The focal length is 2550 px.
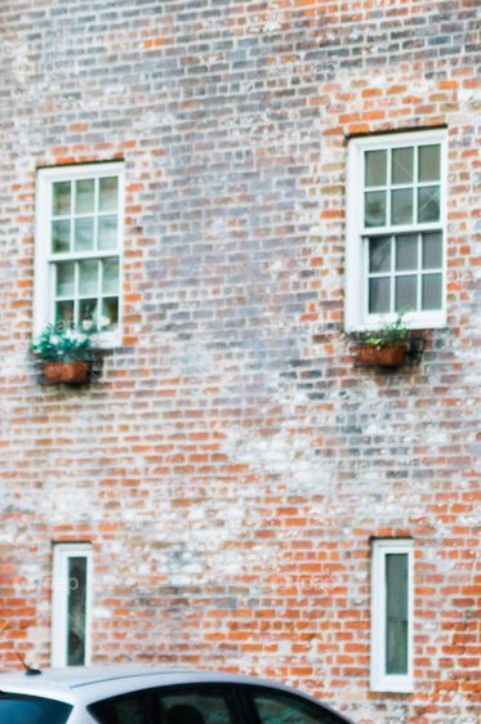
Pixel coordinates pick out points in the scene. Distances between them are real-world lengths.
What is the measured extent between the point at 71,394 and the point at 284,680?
3.01 m

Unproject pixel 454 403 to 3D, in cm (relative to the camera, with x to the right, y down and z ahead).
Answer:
(151, 30, 1808)

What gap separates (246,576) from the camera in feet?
62.3

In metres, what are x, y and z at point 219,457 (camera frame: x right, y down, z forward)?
(-0.16, 0.72, 19.21)

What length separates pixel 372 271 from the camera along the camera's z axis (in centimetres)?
1882

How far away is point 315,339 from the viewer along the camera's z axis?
1883 cm

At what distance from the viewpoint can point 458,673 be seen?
17.9 metres

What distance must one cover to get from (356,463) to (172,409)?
1.71 meters

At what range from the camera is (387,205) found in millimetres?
18733

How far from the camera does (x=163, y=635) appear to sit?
1942cm

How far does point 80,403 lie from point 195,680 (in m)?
5.33

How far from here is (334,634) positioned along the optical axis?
18.5 m

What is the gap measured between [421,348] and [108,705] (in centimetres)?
481

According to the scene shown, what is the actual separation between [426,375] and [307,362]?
1043mm

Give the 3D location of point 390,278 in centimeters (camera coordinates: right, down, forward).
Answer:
(109, -61, 1868)

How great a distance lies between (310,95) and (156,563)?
12.3 feet

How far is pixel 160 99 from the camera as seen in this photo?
65.2 feet

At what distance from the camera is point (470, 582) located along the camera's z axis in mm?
17935
